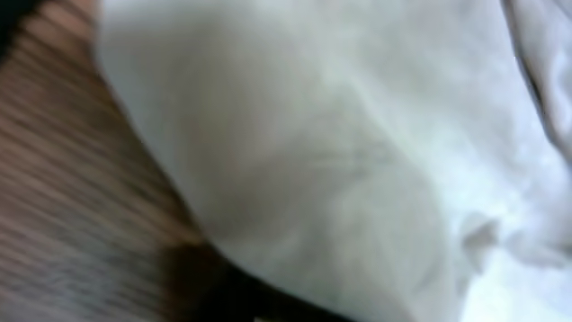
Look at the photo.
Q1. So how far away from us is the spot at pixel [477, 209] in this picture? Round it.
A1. 14 cm

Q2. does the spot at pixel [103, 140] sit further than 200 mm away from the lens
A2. No

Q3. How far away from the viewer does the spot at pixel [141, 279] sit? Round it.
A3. 9 cm

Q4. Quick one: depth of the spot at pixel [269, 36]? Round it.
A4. 10 cm

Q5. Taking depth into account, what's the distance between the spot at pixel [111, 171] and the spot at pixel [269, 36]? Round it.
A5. 7 cm

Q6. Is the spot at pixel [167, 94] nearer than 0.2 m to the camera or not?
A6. Yes

